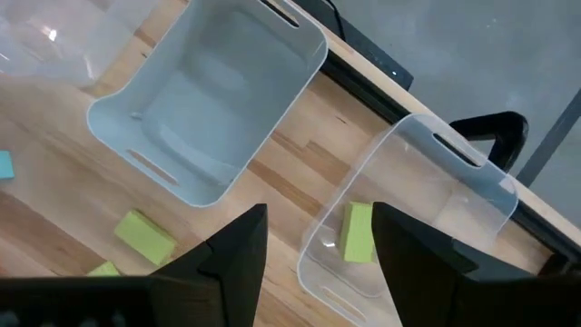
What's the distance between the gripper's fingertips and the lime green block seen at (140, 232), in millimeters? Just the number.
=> 291
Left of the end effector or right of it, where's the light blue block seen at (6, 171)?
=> left
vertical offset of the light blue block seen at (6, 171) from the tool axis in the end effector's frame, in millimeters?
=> down by 64
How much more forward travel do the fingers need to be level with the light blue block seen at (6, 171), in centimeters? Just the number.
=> 20.0
